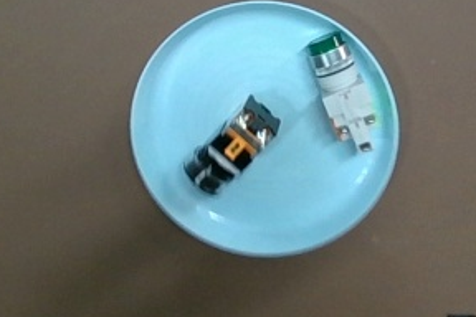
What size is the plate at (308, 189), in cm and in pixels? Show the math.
Physical size ≈ 18.6 cm
Edges: (131, 127), (399, 127)
Apparent size = 399 − 131 = 268 px
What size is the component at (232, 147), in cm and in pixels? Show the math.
Physical size ≈ 7.0 cm
Edges: (197, 183), (269, 110)
Apparent size = √((269 − 197)² + (183 − 110)²) = 103 px
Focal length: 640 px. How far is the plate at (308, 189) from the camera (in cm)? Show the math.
Distance from the camera = focal length × physical size ÷ apparent size = 640 × 18.6 ÷ 268 = 44.4 cm
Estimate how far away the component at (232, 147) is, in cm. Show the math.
Distance from the camera = focal length × physical size ÷ apparent size = 640 × 7.0 ÷ 103 = 43.5 cm
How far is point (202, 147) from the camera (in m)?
0.449
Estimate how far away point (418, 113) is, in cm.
45.5
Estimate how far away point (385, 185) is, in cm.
45.4
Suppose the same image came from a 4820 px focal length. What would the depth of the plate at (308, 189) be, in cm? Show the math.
Distance from the camera = focal length × physical size ÷ apparent size = 4820 × 18.6 ÷ 268 = 334.5 cm
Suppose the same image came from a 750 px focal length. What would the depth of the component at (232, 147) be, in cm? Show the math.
Distance from the camera = focal length × physical size ÷ apparent size = 750 × 7.0 ÷ 103 = 51.0 cm
